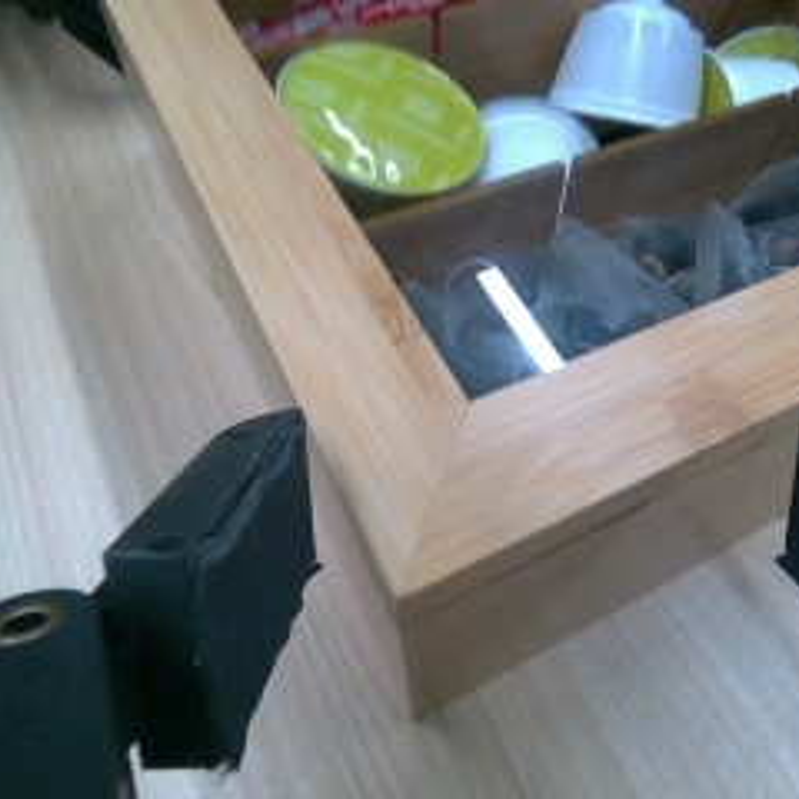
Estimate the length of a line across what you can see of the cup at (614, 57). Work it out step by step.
True span ≈ 3.8 cm
Opposite edges: (568, 50), (699, 71)
Span in the image = sqrt((699 - 568)^2 + (71 - 50)^2) = 133 px
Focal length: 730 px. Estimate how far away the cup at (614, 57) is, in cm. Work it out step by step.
Distance = focal length * true span / span in the image = 730 * 3.8 / 133 = 20.9 cm
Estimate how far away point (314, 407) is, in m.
0.114
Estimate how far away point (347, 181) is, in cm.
16.8
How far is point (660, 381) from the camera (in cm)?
11.8
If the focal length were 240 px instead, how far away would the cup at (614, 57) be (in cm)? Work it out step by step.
Distance = focal length * true span / span in the image = 240 * 3.8 / 133 = 6.9 cm
